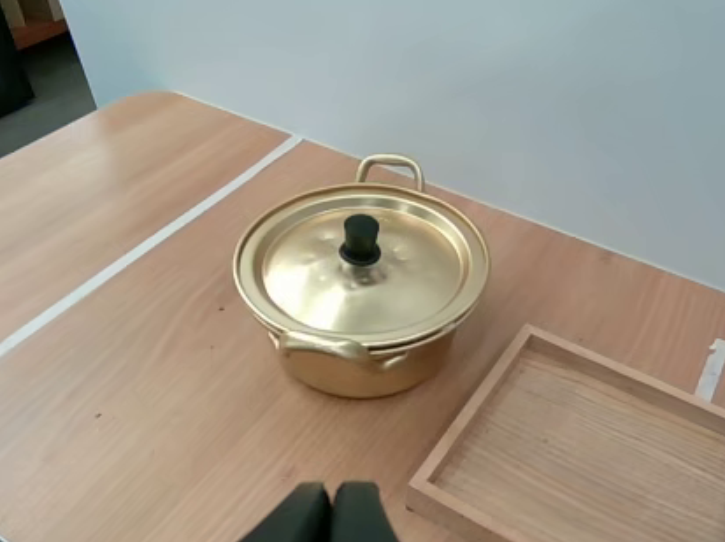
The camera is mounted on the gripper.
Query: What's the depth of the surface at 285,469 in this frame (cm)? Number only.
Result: 42
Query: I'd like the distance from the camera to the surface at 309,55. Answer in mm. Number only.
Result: 659
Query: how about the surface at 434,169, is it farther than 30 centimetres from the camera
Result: Yes.
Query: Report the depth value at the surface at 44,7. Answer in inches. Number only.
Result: 100
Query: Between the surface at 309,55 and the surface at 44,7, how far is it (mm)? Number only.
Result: 2263
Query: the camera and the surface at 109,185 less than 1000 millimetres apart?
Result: Yes.
